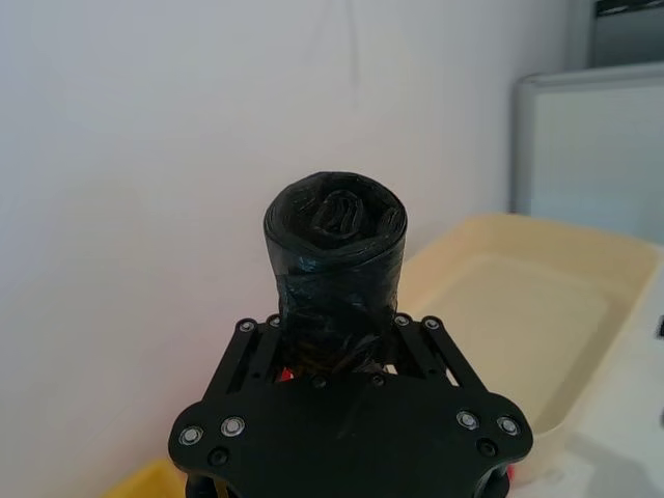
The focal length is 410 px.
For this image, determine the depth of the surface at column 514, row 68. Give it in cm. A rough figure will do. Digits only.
73
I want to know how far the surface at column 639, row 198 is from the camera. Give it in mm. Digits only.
738
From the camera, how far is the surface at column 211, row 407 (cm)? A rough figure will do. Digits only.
12
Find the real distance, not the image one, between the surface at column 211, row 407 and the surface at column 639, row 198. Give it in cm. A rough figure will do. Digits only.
87
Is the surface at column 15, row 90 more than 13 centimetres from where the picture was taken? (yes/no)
yes
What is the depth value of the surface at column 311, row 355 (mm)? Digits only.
145
